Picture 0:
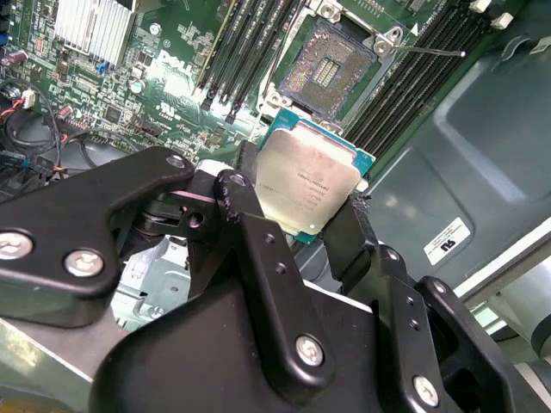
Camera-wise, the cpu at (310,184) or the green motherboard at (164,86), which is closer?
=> the cpu
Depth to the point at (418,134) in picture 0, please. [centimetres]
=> 27.7 centimetres
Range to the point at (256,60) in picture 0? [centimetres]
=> 24.9 centimetres
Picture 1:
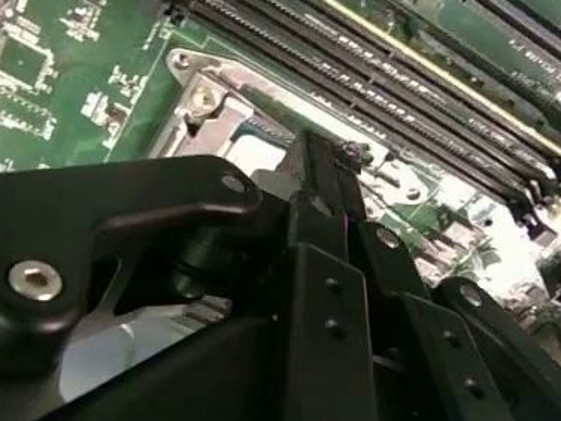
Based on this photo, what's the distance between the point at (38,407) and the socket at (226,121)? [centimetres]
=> 13.6 centimetres
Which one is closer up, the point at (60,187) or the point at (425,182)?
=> the point at (60,187)
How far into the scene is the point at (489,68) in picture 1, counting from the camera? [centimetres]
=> 18.3 centimetres
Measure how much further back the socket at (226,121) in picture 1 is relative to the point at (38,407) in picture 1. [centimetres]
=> 12.6 centimetres
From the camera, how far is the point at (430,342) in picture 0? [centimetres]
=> 8.2 centimetres
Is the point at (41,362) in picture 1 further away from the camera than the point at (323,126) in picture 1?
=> no
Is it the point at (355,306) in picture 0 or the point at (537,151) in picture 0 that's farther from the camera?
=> the point at (537,151) in picture 0
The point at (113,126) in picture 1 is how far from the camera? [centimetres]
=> 20.6 centimetres
